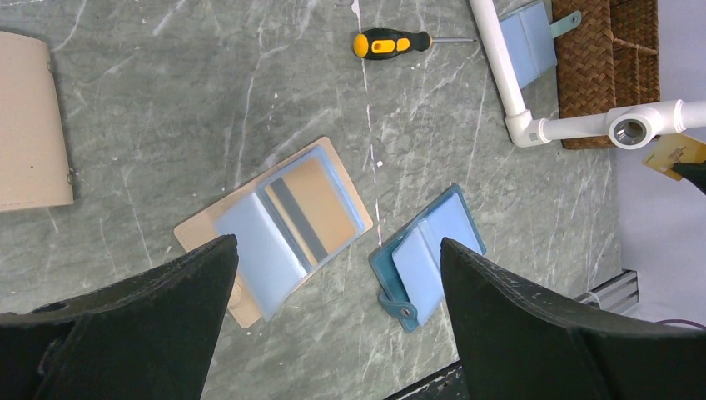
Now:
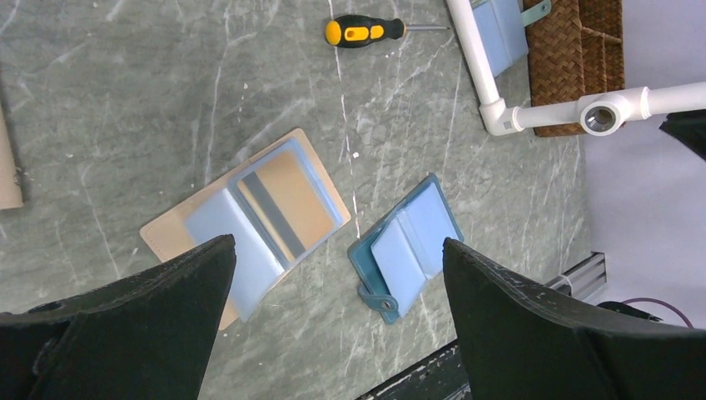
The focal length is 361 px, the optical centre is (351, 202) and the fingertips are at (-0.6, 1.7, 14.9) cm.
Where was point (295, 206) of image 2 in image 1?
[319, 211]
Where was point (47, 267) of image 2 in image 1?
[91, 260]
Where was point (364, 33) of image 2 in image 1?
[390, 46]
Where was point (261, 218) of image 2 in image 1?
[286, 222]
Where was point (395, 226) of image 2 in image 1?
[417, 234]
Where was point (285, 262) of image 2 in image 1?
[307, 265]
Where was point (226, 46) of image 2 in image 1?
[259, 58]
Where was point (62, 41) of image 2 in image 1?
[114, 54]
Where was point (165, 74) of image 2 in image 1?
[202, 84]
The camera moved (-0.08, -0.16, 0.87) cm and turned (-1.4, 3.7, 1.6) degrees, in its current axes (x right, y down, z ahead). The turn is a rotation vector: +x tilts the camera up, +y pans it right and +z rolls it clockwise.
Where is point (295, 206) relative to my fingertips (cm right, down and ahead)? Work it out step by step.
In image 1: (319, 211)
Lens distortion: small
Without the rotation = (319, 211) rotated by (1.4, -3.7, -1.6) degrees = (295, 203)
Disparity in y = 203 - 206 = -3 px, too small to triangulate
Depth ≈ 32.2 cm
Right of the camera = (x - centre x) * depth / focal length = (295 - 351) * 32.2 / 361 = -5.0 cm
Down from the camera = (y - centre y) * depth / focal length = (206 - 202) * 32.2 / 361 = 0.4 cm
From the fingertips = (right, down, depth) - fingertips = (-5.0, 0.4, 32.2) - (-0.6, 1.7, 14.9) = (-4.4, -1.3, 17.3) cm
Between the fingers? no
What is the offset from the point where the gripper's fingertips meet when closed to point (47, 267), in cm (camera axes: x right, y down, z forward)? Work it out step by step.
In image 1: (91, 260)
Lens distortion: small
Without the rotation = (91, 260) rotated by (1.4, -3.7, -1.6) degrees = (57, 262)
Disparity in x = 57 - 47 = 10 px
Pixels from centre = 57 - 351 = -294 px
Depth = (focal length * move right - pixels from centre * move ahead) / disparity = (361 * (-0.08) - (-294) * 0.87) / 10 = (-28.88 - (-255.78)) / 10 = 226.9 / 10 = 22.7 cm
Right of the camera ≈ -19.5 cm
Down from the camera ≈ 4.2 cm
From the fingertips = (right, down, depth) - fingertips = (-19.5, 4.2, 22.7) - (-0.6, 1.7, 14.9) = (-18.9, 2.5, 7.8) cm
Between the fingers? no
